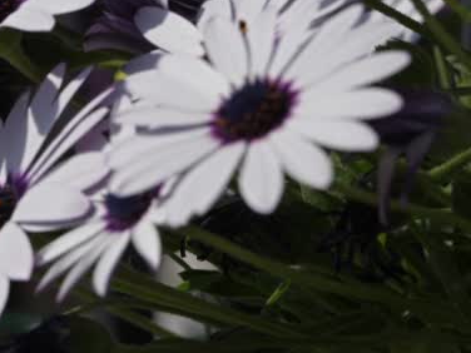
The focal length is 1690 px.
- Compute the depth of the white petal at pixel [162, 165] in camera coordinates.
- Somewhere near 31.3 centimeters.
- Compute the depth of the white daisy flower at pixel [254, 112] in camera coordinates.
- Somewhere near 32.3 centimeters.
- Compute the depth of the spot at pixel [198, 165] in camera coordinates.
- Somewhere near 31.2 centimeters.
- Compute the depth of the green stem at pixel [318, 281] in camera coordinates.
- Somewhere near 37.0 centimeters.
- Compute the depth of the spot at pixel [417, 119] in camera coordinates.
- Somewhere near 32.7 centimeters.
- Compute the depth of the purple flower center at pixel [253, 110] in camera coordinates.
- Somewhere near 32.3 centimeters.
